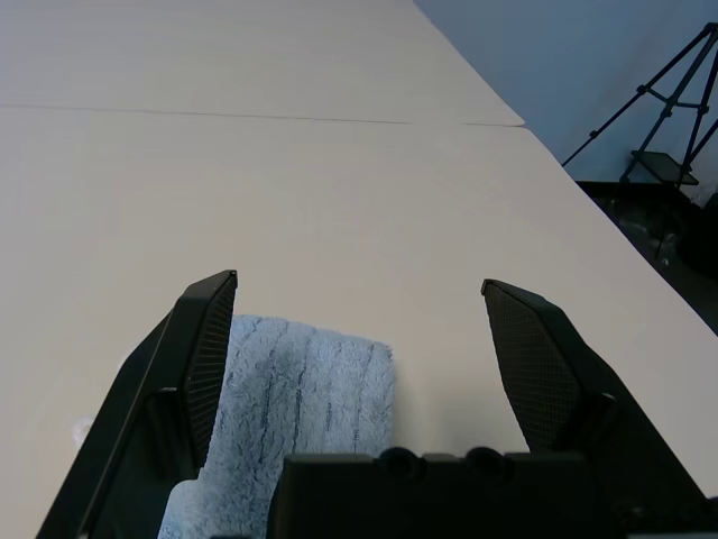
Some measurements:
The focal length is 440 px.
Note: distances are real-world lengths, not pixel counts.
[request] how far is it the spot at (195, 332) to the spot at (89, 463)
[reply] Best guess: 31 millimeters.
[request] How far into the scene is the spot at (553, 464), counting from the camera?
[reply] About 65 millimeters from the camera.
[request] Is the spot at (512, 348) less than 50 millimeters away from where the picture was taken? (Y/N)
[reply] N
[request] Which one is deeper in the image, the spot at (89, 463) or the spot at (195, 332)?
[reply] The spot at (195, 332) is the more distant one.
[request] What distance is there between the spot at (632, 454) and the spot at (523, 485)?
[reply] Straight line: 29 millimeters.
